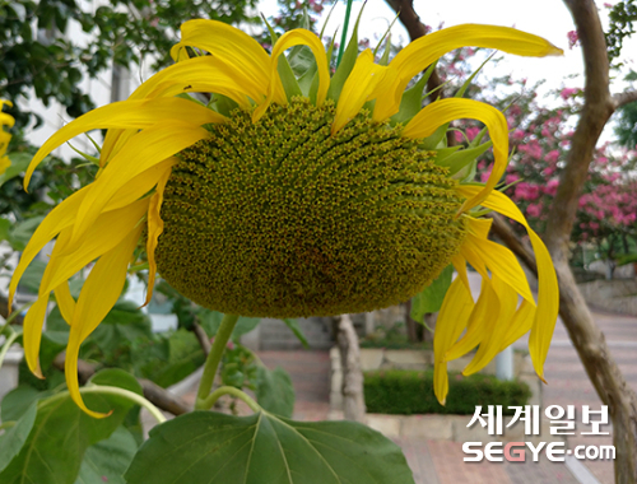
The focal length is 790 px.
[request] How far away from the viewer does the sunflower at column 293, row 196 sit in meters?
[reply] Approximately 0.554 metres.
[request] Find the distance between the yellow petal at column 126, row 121 and the camera. Report lengths in meters.
[reply] Approximately 0.530 metres.
[request] Say the depth of the sunflower disc florets at column 305, row 217. Report lengths in meters.
[reply] Approximately 0.559 metres.
[request] need distance point column 432, row 144 to the sunflower disc florets at column 305, row 217
Report lengths in meters.
[reply] Approximately 0.114 metres.
[request] Can you tell if point column 256, row 162 is more than 0.4 metres away from the camera?
[reply] Yes.
[request] Report the point-to-point distance between the sunflower at column 293, row 196 and the yellow petal at column 126, row 121. Report lengths in meters.
[reply] Approximately 0.123 metres.
